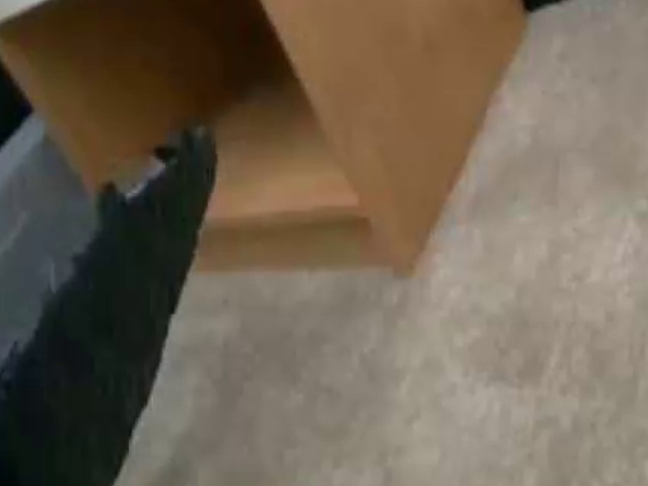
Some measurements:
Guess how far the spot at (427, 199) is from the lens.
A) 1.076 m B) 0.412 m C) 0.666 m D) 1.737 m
C)

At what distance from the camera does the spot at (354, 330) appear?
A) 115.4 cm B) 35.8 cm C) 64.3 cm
C)

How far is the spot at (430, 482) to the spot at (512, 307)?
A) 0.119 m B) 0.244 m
A)

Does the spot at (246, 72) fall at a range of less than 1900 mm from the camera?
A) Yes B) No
A)

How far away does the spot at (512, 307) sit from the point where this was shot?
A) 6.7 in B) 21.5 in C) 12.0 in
B)

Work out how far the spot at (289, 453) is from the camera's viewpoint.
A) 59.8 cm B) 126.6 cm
A)

